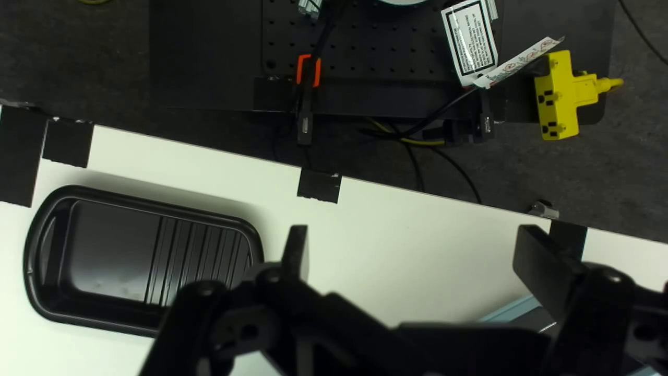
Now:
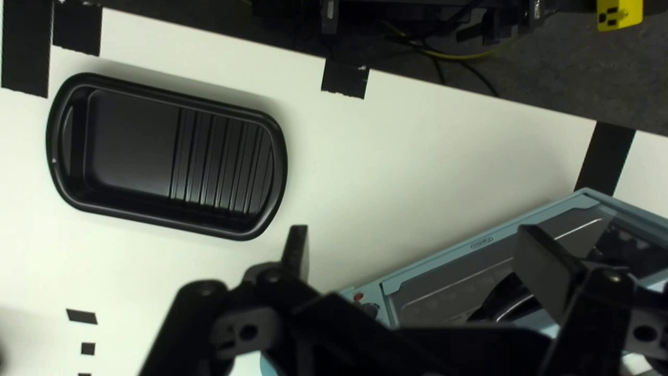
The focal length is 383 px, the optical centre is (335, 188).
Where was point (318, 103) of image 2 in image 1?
[293, 208]
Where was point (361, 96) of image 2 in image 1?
[334, 201]
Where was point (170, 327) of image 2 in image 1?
on the gripper
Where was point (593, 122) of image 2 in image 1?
[547, 220]
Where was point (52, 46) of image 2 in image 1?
[41, 159]
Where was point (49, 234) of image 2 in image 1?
[14, 345]
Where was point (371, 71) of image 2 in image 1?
[344, 178]
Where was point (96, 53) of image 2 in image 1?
[83, 165]
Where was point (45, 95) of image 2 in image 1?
[28, 205]
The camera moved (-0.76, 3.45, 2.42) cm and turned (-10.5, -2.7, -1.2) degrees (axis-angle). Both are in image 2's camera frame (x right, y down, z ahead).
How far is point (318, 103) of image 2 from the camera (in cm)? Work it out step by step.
In image 1: (293, 208)
Lens distortion: small
Without the rotation = (293, 208) rotated by (10.5, 2.7, 1.2) degrees = (311, 137)
Shift in y = 137 - 103 = 34 px
Pixels from centre = 137 - 188 = -51 px
Depth = (focal length × move down - pixels from centre × move ahead) / shift = (383 × 3.45 - (-51) × 2.42) / 34 = (1321.35 - (-123.42)) / 34 = 1444.77 / 34 = 42.5 cm
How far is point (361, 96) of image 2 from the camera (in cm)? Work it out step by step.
In image 1: (334, 201)
Lens distortion: small
Without the rotation = (334, 201) rotated by (10.5, 2.7, 1.2) degrees = (353, 131)
Shift in y = 131 - 96 = 35 px
Pixels from centre = 131 - 188 = -57 px
Depth = (focal length × move down - pixels from centre × move ahead) / shift = (383 × 3.45 - (-57) × 2.42) / 35 = (1321.35 - (-137.94)) / 35 = 1459.29 / 35 = 41.7 cm
